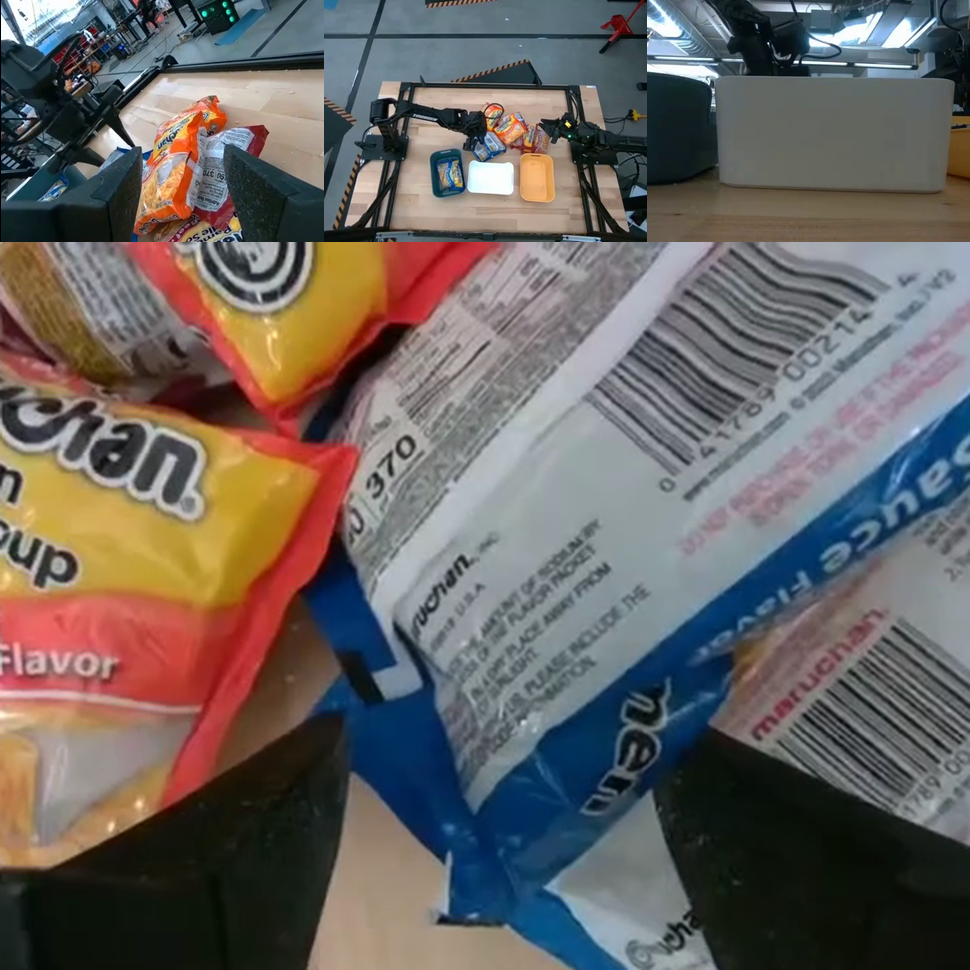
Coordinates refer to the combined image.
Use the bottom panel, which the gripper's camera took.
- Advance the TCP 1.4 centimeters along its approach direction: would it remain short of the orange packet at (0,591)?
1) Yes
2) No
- 1
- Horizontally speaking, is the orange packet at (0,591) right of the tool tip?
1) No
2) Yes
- 1
